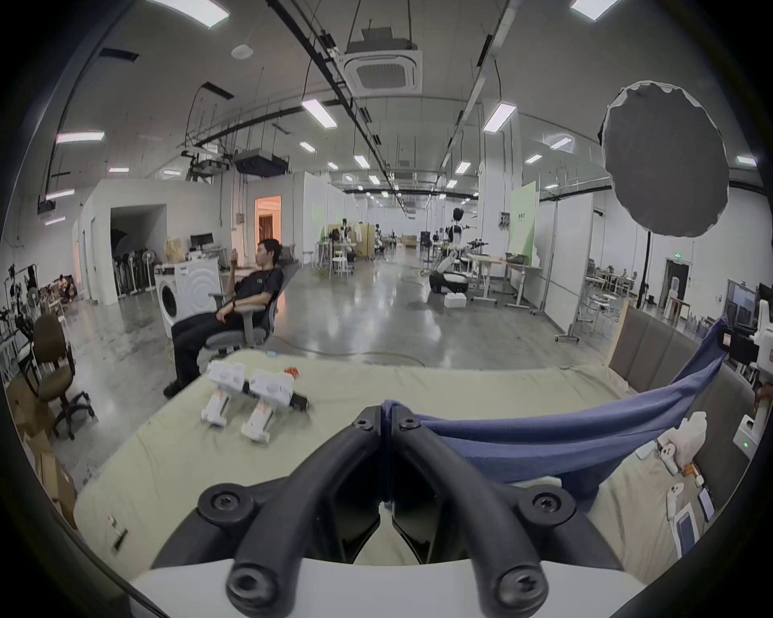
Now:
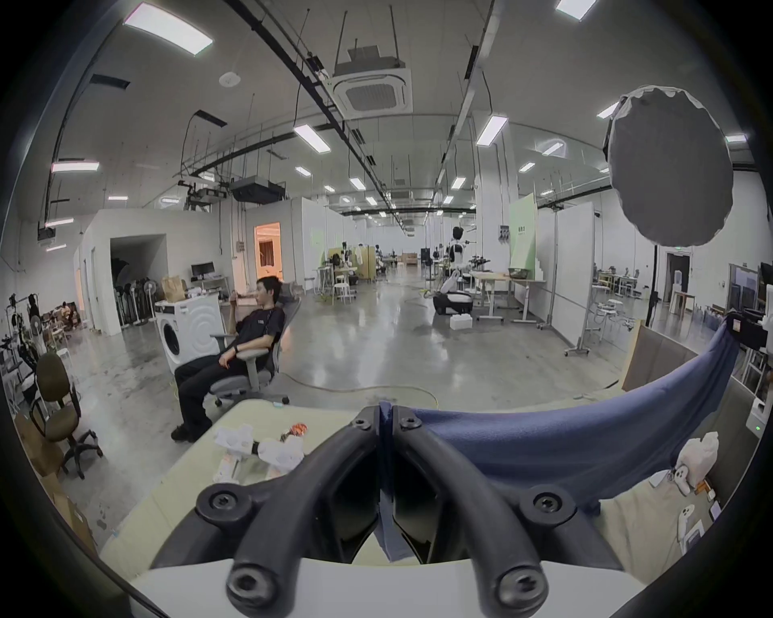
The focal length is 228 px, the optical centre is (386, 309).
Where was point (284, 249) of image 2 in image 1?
[284, 223]
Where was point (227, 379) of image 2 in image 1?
[223, 333]
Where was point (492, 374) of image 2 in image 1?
[482, 350]
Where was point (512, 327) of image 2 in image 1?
[505, 310]
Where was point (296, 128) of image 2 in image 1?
[304, 102]
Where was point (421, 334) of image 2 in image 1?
[415, 309]
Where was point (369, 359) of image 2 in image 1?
[362, 329]
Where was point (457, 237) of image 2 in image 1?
[457, 218]
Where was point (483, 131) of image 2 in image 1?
[491, 118]
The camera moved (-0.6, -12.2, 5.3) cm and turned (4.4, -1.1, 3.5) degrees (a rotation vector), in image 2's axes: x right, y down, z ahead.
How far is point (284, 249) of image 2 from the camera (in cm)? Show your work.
Same point in image 1: (284, 223)
Lens distortion: too large to triangulate
Depth by eye ≈ 616.0 cm
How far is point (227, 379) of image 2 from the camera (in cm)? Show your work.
Same point in image 1: (223, 333)
Lens distortion: too large to triangulate
Depth by eye ≈ 112.0 cm
